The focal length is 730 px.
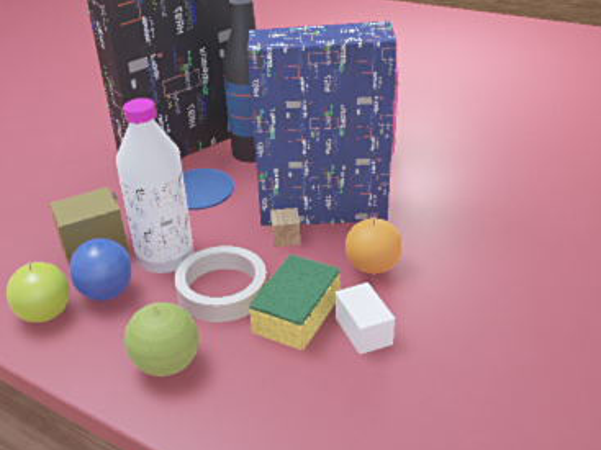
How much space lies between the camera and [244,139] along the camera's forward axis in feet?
3.223

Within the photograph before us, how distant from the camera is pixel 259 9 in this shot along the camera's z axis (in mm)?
1486

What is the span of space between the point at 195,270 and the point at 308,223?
0.158 metres

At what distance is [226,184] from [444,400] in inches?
16.62

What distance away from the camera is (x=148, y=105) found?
0.727 meters

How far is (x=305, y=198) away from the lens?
2.820ft

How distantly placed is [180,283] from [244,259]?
7.8 centimetres

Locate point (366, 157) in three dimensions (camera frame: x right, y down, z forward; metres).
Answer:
(0.072, -0.075, 0.829)

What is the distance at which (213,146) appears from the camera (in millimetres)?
1042

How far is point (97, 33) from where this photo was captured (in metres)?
0.898

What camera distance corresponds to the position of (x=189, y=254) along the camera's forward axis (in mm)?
825

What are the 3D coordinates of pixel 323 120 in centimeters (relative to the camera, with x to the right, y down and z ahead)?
(2.4, -11.3, 80.0)

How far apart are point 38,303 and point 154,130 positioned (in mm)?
213

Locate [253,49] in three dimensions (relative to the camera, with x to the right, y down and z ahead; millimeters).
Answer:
(-49, -179, 751)

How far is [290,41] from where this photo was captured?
76.2cm

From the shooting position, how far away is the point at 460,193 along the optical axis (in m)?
0.924
